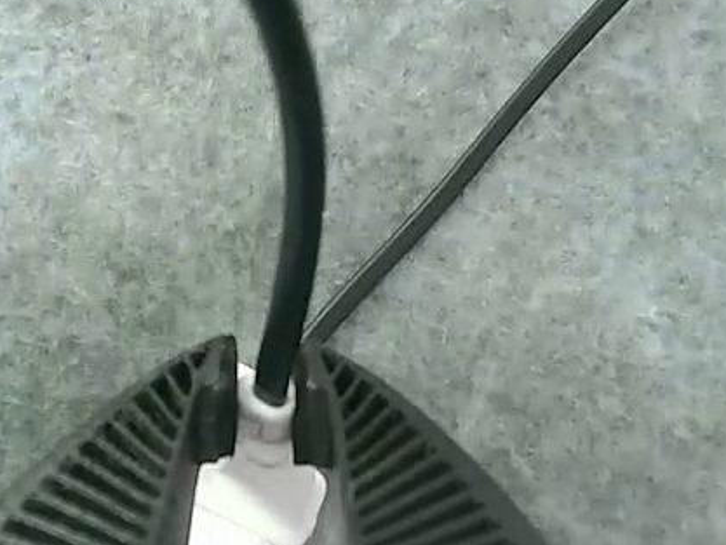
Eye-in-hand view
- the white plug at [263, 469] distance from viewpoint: 13.7 centimeters
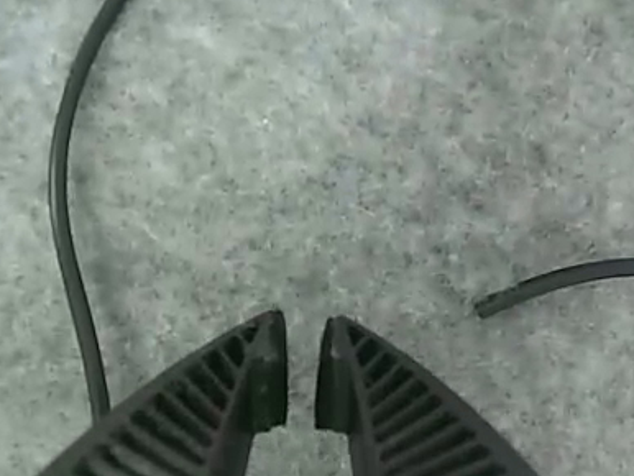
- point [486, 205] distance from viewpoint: 16.2 centimeters
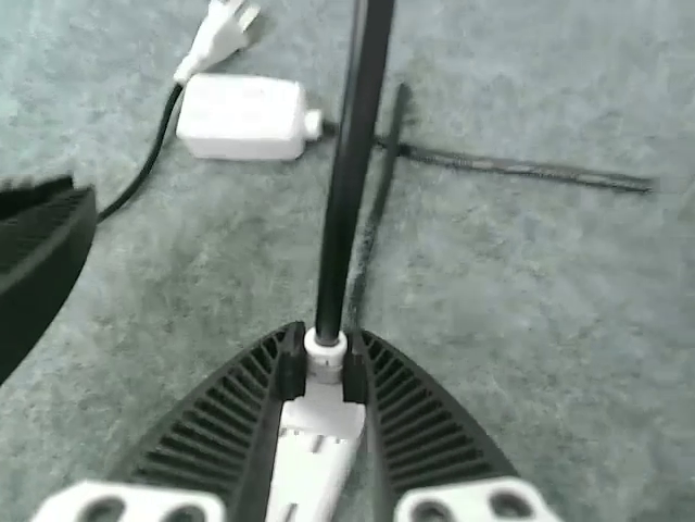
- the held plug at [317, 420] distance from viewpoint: 13.4 centimeters
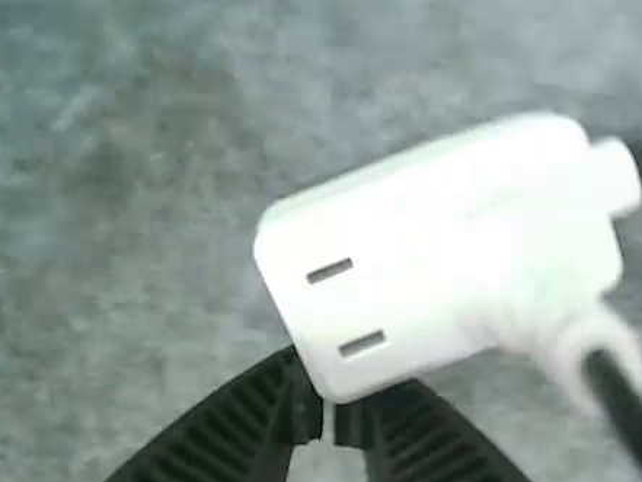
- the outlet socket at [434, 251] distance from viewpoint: 10.2 centimeters
